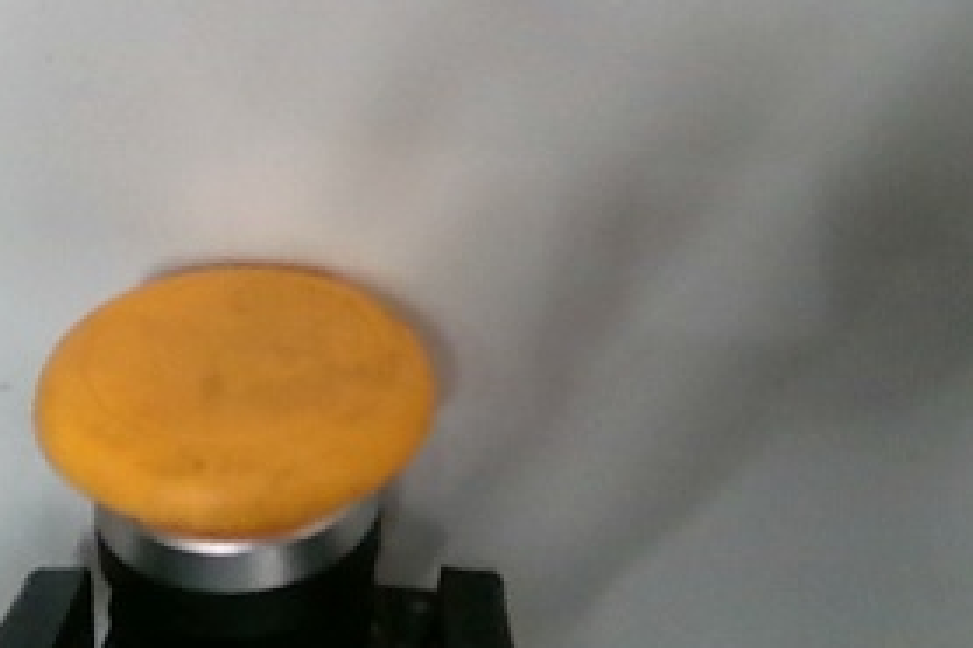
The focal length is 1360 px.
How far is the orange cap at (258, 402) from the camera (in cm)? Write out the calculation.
Actual size ≈ 4.4 cm
Edge pixels: (36, 402), (432, 402)
Size in pixels = 432 − 36 = 396 px
Distance from the camera = focal length × actual size ÷ size in pixels = 1360 × 4.4 ÷ 396 = 15.1 cm
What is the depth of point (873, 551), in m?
0.186
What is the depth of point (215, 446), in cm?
13.8
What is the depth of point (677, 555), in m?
0.188
